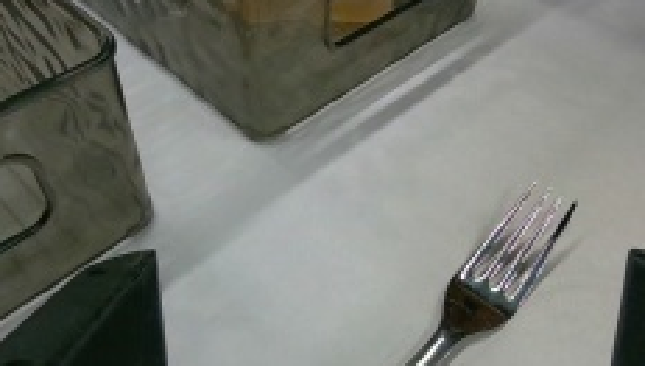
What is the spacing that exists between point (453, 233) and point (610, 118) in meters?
0.106

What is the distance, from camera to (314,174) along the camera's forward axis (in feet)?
0.810

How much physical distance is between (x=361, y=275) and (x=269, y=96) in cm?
7.8

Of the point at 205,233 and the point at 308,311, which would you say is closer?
the point at 308,311

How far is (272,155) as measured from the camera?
0.253m

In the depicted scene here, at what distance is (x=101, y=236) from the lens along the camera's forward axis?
0.683 feet

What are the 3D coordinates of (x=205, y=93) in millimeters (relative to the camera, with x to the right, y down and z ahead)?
(-50, -38, 267)

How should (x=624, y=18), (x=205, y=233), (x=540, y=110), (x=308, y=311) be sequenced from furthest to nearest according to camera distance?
1. (x=624, y=18)
2. (x=540, y=110)
3. (x=205, y=233)
4. (x=308, y=311)

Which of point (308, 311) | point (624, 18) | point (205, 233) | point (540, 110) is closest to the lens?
point (308, 311)

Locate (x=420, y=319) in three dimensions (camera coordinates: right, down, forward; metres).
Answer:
(0.034, 0.047, 0.203)

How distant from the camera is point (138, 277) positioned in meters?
0.087

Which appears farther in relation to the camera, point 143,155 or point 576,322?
point 143,155

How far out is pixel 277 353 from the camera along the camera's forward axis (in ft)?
0.636

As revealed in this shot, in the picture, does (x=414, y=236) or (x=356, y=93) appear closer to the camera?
(x=414, y=236)

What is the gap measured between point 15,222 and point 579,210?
0.214m

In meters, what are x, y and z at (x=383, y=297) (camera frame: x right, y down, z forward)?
(0.022, 0.040, 0.209)

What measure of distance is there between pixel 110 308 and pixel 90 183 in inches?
4.80

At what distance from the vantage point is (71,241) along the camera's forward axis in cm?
19.9

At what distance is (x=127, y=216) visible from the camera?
8.39 inches

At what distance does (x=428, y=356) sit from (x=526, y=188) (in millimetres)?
92

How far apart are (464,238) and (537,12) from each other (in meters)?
0.165

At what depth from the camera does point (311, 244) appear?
22.4cm

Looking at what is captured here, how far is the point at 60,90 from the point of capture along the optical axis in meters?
0.164
